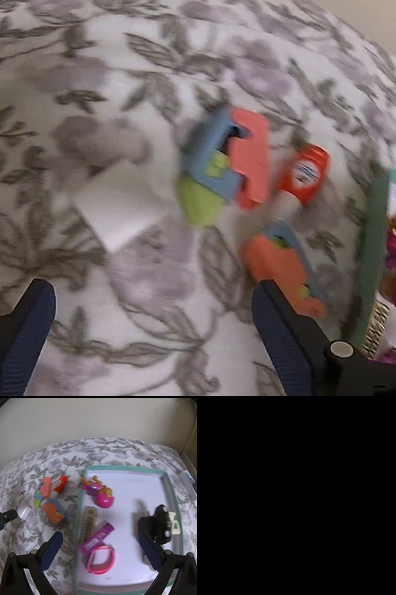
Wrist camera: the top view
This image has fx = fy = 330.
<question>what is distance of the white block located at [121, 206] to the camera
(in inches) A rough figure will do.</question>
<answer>approx. 7 inches</answer>
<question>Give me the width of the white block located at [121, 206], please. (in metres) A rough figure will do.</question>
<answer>approx. 0.04 metres</answer>
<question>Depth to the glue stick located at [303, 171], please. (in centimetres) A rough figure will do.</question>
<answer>approx. 22 centimetres</answer>
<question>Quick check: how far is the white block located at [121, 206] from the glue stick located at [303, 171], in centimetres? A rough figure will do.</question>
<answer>approx. 13 centimetres</answer>
